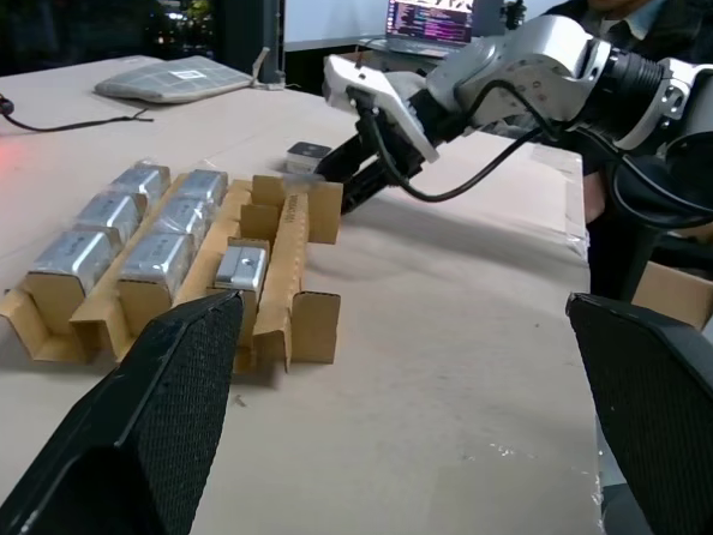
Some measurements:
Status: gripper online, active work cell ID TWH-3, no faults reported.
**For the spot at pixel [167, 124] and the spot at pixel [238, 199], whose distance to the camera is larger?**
the spot at pixel [167, 124]

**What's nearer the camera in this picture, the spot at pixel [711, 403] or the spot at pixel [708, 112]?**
the spot at pixel [711, 403]

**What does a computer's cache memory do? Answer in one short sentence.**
It stores frequently used data so the processor can reach it quickly.

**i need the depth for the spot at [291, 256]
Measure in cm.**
around 28.8 cm

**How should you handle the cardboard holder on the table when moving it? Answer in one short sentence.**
Support it from underneath and keep it level so the silver items don't fall out.

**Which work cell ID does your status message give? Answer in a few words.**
Work cell TWH-3.

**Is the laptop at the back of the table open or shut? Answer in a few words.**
It is open.

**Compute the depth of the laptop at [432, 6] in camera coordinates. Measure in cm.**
around 151.9 cm

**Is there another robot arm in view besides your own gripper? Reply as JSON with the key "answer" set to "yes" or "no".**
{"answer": "yes"}

